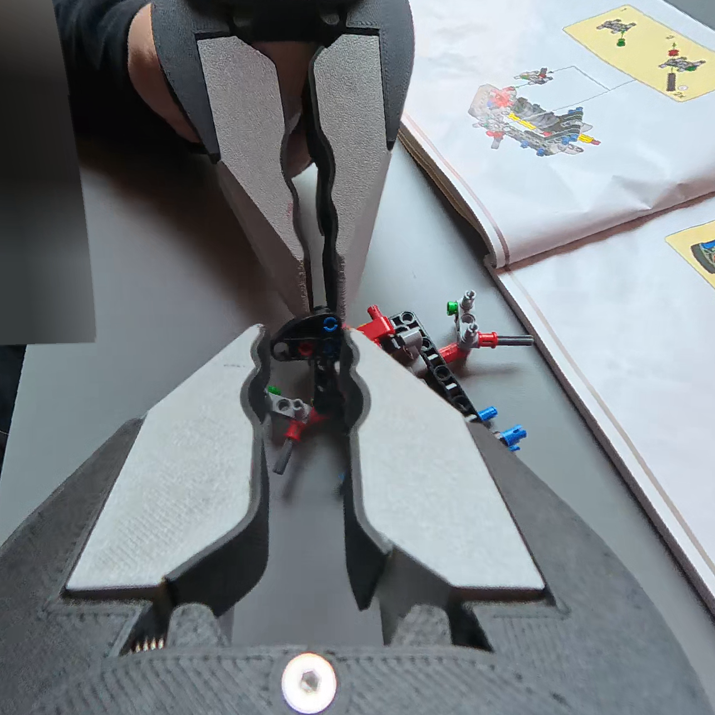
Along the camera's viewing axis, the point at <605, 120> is 27.1 cm out.
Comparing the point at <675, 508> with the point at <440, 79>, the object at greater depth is the point at <440, 79>.
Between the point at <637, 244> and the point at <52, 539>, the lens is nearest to the point at <52, 539>.
